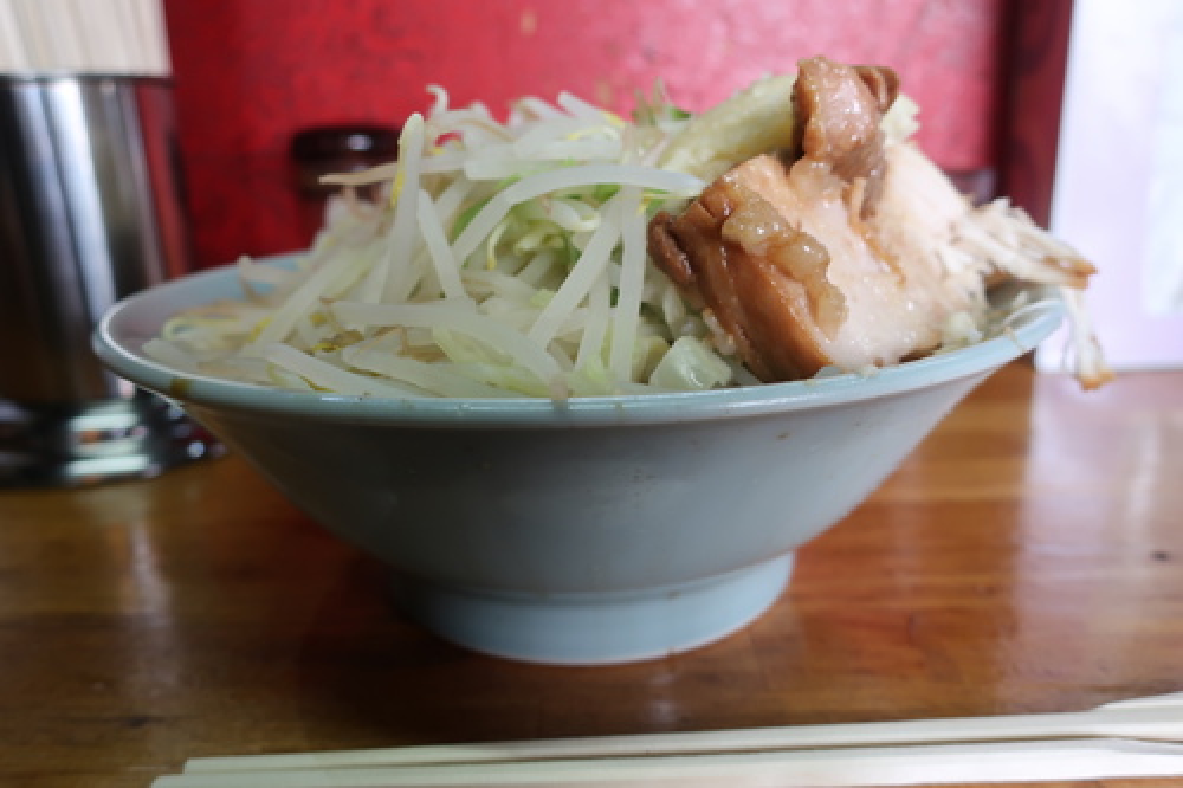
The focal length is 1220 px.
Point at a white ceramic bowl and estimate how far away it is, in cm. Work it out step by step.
Pixel: (571, 488)
Opposite edges: (102, 353), (1032, 346)
Span in the image = sqrt((1032 - 102)^2 + (353 - 346)^2) = 930 px
Actual span ≈ 19.7 cm
Distance = focal length * actual span / span in the image = 1220 * 19.7 / 930 = 25.8 cm
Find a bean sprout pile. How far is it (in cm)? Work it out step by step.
Pixel: (479, 268)
Opposite edges: (147, 349), (701, 188)
Span in the image = sqrt((701 - 147)^2 + (349 - 188)^2) = 577 px
Actual span ≈ 13.5 cm
Distance = focal length * actual span / span in the image = 1220 * 13.5 / 577 = 28.5 cm
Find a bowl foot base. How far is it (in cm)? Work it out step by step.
Pixel: (595, 616)
Opposite edges: (424, 625), (784, 588)
Span in the image = sqrt((784 - 424)^2 + (625 - 588)^2) = 362 px
Actual span ≈ 8.9 cm
Distance = focal length * actual span / span in the image = 1220 * 8.9 / 362 = 30.0 cm
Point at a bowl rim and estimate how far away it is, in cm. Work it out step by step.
Pixel: (526, 412)
Opposite edges: (100, 356), (1030, 349)
Span in the image = sqrt((1030 - 100)^2 + (356 - 349)^2) = 930 px
Actual span ≈ 18.5 cm
Distance = focal length * actual span / span in the image = 1220 * 18.5 / 930 = 24.3 cm
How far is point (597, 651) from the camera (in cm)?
29.7
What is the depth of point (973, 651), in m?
0.298
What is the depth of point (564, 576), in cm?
27.2
